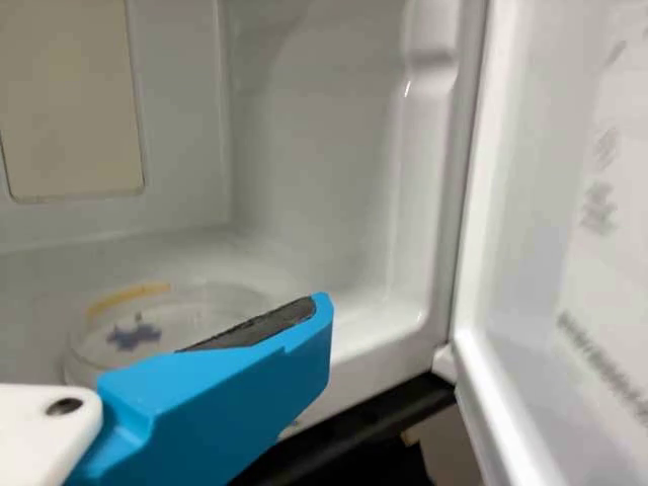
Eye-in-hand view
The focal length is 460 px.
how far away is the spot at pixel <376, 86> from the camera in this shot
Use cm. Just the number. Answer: 26.2
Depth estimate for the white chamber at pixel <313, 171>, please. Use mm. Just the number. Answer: 324
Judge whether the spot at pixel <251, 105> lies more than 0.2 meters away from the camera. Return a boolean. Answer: True
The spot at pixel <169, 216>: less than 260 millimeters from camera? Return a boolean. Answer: False
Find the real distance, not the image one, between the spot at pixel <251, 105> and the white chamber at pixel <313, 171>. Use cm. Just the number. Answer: 9.6
